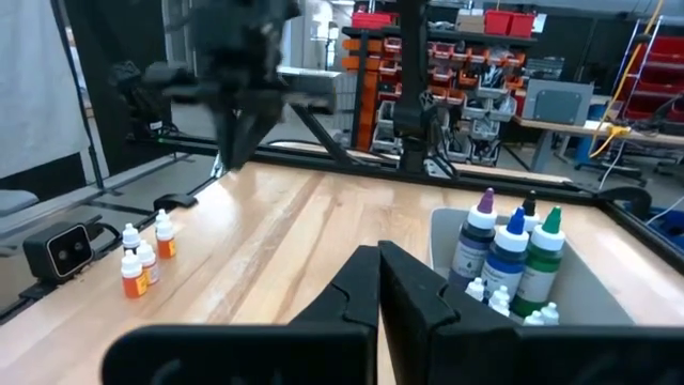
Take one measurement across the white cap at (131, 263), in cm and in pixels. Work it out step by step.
Actual size ≈ 2.6 cm
Edges: (131, 250), (131, 277)
Apparent size = 277 - 250 = 27 px
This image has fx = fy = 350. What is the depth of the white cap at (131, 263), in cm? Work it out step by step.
Depth = focal length * actual size / apparent size = 350 * 2.6 / 27 = 33.7 cm
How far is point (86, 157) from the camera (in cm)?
233.7
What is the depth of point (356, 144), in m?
2.749
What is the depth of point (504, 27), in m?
1.962
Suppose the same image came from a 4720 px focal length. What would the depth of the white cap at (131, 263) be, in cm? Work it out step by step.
Depth = focal length * actual size / apparent size = 4720 * 2.6 / 27 = 454.5 cm
